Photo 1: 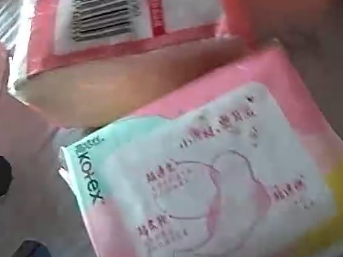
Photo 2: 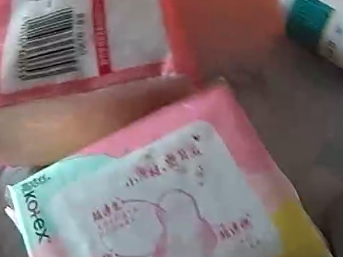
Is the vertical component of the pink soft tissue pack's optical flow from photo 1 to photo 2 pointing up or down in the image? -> down
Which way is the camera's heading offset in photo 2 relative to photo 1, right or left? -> right
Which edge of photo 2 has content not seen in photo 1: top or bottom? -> top
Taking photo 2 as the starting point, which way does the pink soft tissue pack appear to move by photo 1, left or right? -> right
